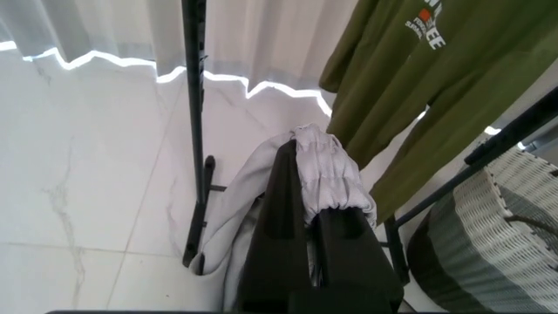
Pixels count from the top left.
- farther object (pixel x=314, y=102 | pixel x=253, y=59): pixel x=314, y=102
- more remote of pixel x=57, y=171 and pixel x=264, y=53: pixel x=264, y=53
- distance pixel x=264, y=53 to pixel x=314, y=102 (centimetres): 35.6
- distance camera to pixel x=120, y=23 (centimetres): 117.8
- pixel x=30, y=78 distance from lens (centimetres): 113.8
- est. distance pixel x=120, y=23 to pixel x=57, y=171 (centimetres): 65.5
